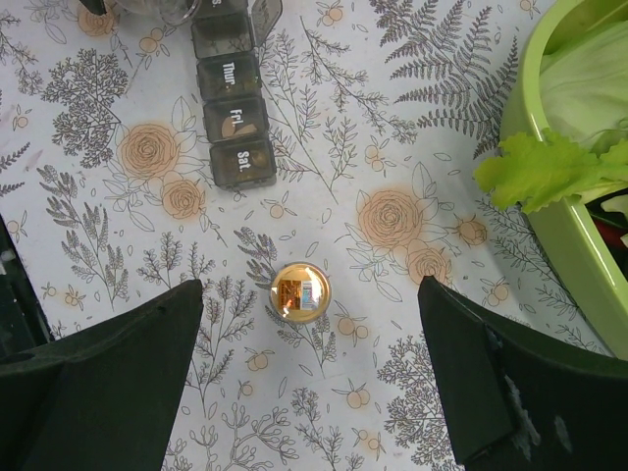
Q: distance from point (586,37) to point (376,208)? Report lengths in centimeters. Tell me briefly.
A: approx 14.5 centimeters
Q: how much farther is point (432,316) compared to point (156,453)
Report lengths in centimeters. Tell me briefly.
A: About 2.7 centimeters.
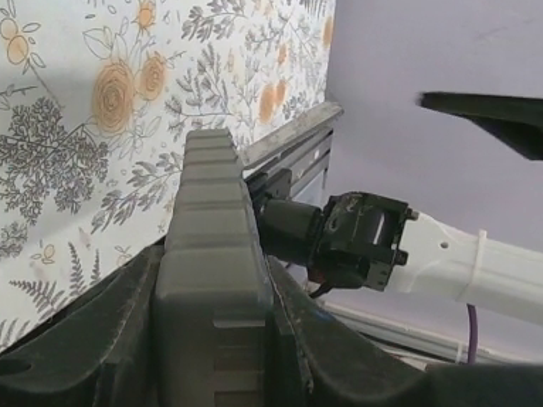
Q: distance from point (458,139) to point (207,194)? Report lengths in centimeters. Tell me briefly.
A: approx 66.9 centimeters
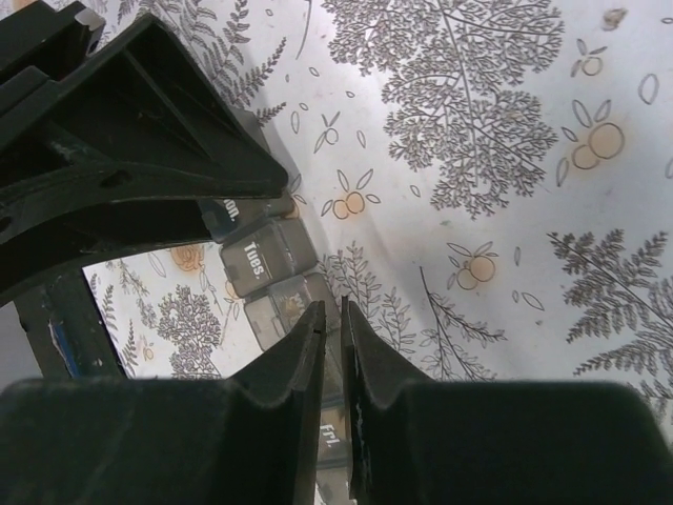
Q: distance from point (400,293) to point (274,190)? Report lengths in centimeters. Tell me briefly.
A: approx 7.0 centimeters
